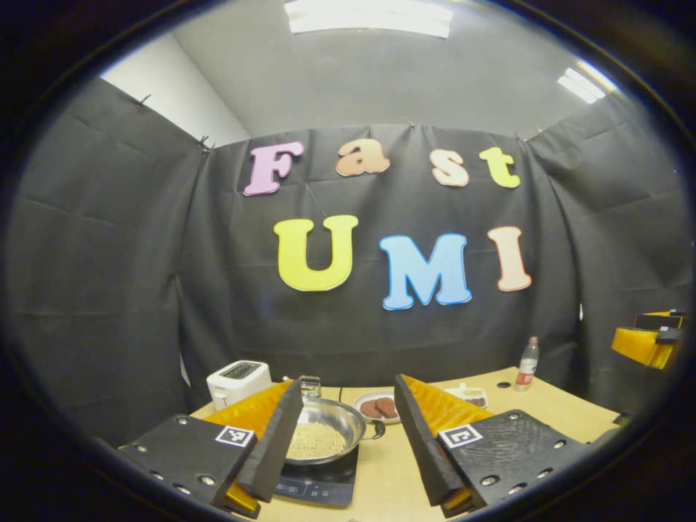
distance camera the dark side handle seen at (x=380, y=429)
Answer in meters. approximately 0.483 meters
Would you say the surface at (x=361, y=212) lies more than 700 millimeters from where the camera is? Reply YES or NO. YES
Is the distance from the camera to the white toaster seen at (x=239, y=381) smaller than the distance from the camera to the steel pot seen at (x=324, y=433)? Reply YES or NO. NO
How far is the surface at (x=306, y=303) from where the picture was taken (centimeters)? approximately 91.5 centimeters
